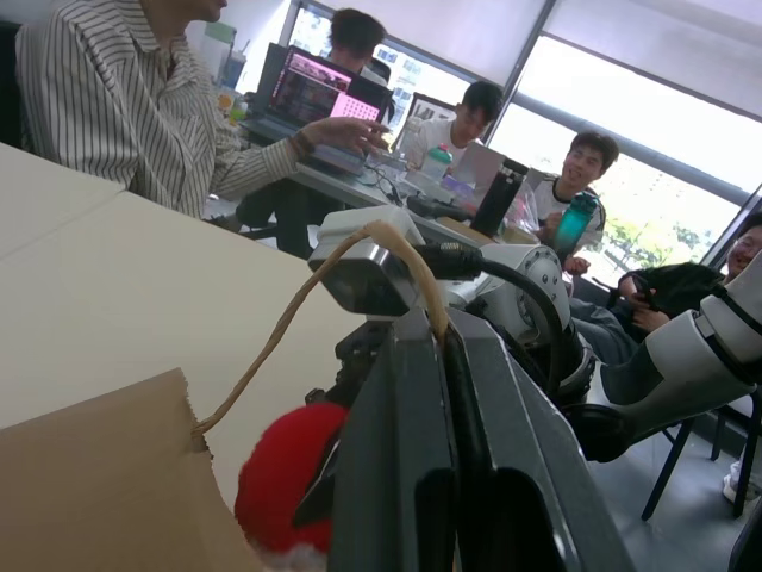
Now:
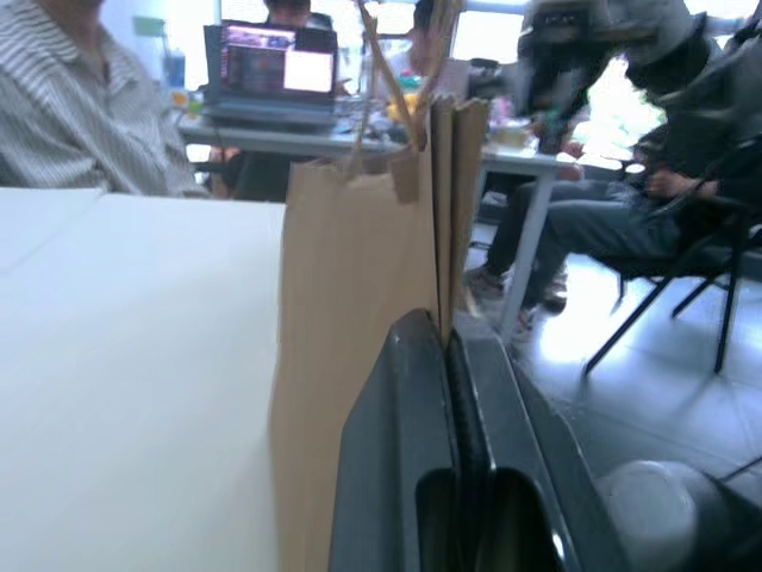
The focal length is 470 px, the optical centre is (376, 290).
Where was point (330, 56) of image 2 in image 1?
[377, 111]
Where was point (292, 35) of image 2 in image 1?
[349, 80]
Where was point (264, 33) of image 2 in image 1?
[324, 70]
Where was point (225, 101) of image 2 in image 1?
[267, 119]
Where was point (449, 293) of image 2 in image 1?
moved
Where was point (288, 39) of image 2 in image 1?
[345, 83]
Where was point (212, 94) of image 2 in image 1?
[257, 106]
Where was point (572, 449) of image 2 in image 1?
on the gripper
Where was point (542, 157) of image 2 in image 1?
hidden
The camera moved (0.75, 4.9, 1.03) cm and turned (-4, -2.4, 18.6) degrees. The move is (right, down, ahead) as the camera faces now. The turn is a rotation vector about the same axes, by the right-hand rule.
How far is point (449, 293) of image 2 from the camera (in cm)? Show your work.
Match in image 1: it moved, so can't triangulate
Depth by eye ≈ 8.0 cm
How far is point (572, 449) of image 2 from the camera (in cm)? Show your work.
Match in image 1: it moves with the camera, so can't triangulate
Depth by eye ≈ 6.2 cm
